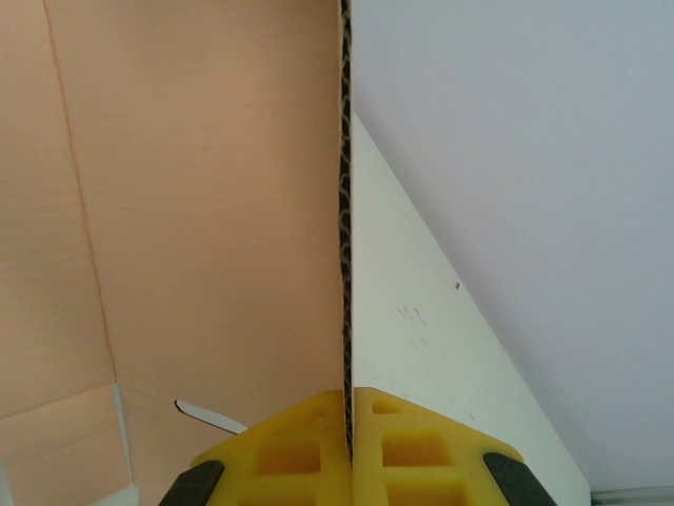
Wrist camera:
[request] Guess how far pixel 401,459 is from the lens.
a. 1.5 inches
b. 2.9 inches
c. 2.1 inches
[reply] b
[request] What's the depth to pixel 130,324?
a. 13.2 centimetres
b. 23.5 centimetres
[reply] a
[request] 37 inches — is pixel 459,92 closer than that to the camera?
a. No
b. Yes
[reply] b
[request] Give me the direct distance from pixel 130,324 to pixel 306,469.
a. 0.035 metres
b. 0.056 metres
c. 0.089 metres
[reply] c
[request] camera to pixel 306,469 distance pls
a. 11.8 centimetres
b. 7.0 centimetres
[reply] b
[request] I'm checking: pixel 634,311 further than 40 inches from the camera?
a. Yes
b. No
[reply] b
